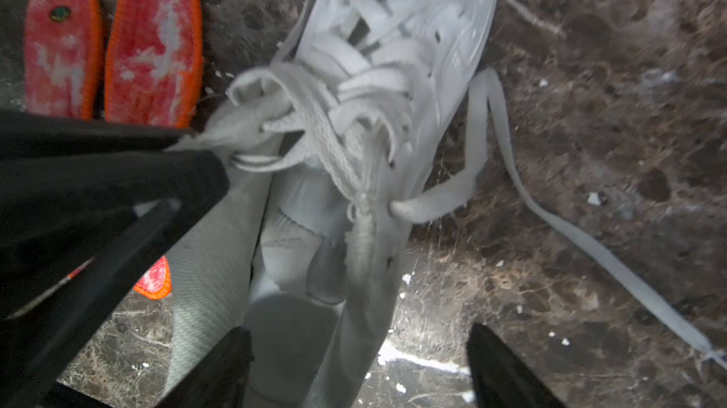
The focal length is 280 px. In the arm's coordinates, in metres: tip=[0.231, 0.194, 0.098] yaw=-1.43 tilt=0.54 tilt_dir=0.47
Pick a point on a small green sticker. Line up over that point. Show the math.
Small green sticker: pixel (62, 13)
Going straight down, the gripper lands at: (357, 340)
Error right in the image ≈ -0.243 m
Error up in the image ≈ 0.174 m
Image right, in the arm's axes = (cos(yaw), sin(yaw)) = (cos(-1.43), sin(-1.43)) = (0.140, -0.990)
Image up, in the arm's axes = (-sin(yaw), cos(yaw)) = (0.990, 0.140)
Move = error right · image right + error up · image up = -0.243 · (0.140, -0.990) + 0.174 · (0.990, 0.140) = (0.138, 0.265) m
Target = tip + move = (0.231, 0.194) + (0.138, 0.265) = (0.369, 0.459) m
Distance to move = √(0.138² + 0.265²) = 0.299 m
Already lined up (within 0.02 m)? 0.299 ≥ 0.02, so no
